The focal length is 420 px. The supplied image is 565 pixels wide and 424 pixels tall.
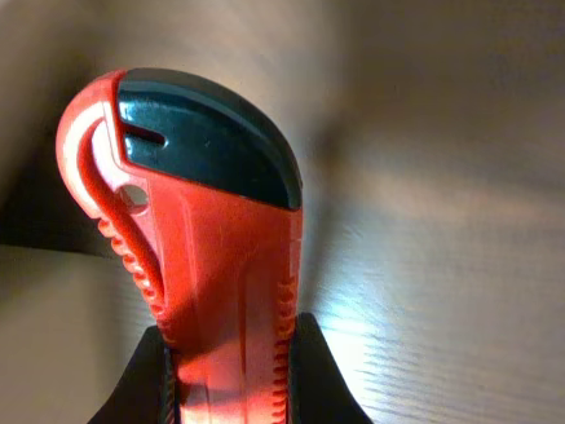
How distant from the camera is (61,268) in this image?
178 millimetres

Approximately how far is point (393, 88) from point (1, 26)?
15.0 centimetres

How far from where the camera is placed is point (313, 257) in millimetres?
156

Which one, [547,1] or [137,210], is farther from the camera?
[547,1]

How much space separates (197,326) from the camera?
0.240 ft

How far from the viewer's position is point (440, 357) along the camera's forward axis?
0.519 ft

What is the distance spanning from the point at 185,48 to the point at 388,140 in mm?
76

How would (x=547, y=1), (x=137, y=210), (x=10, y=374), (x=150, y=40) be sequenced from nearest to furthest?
(x=137, y=210) < (x=547, y=1) < (x=150, y=40) < (x=10, y=374)

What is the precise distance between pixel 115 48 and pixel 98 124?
104 mm

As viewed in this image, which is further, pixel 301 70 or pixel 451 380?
pixel 451 380

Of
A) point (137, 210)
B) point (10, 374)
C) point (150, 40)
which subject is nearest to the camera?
point (137, 210)

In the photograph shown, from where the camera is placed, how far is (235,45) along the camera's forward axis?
140 millimetres

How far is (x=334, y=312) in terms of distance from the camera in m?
0.16

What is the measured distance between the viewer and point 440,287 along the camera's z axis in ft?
0.50

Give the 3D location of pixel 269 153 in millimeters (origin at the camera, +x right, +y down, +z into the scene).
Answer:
(-2, -9, 63)

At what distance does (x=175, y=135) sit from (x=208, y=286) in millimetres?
26

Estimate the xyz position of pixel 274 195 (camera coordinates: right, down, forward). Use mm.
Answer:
(-1, -3, 65)

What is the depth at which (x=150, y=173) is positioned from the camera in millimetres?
62

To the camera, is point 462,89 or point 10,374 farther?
point 10,374

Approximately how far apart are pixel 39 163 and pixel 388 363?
0.527 feet

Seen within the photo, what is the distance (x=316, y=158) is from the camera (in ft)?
0.48

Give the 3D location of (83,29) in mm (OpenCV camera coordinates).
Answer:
(-74, -68, 147)

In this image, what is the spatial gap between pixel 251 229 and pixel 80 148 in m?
0.03
